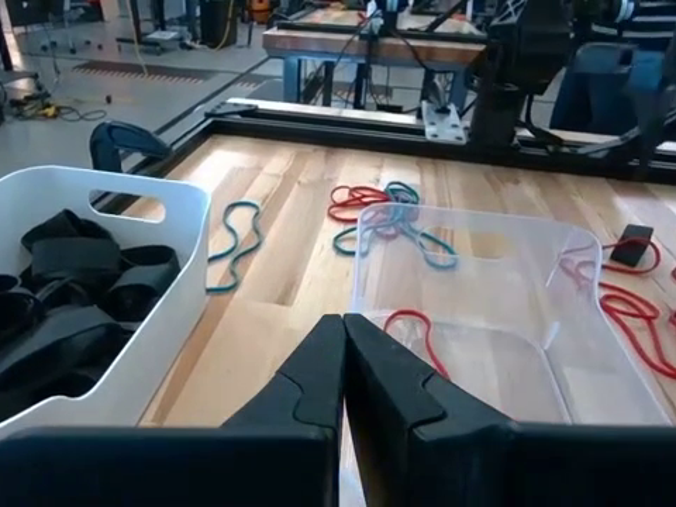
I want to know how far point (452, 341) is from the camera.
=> Estimated at 301 mm.
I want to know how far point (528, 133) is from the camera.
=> Estimated at 603 mm.
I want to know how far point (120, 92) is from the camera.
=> Estimated at 3521 mm.
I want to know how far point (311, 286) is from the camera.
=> Estimated at 341 mm.
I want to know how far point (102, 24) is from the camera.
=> Estimated at 4723 mm.
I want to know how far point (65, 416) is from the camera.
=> Estimated at 158 mm.
